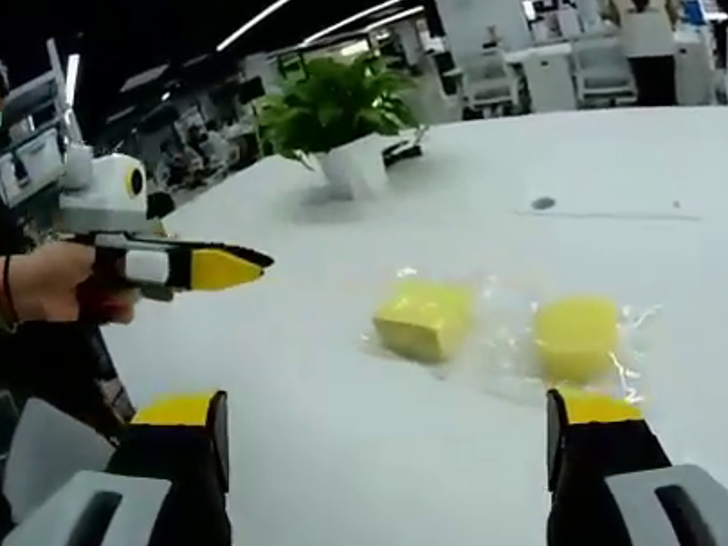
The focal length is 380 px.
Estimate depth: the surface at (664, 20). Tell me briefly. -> About 1484 mm.
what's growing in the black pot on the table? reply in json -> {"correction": "the pot is white, not black", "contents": "a leafy green plant"}
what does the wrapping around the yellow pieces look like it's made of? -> it looks like thin clear plastic.
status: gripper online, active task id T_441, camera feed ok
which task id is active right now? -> the active task id is T_441.
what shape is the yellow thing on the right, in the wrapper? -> rounded, like a short cylinder
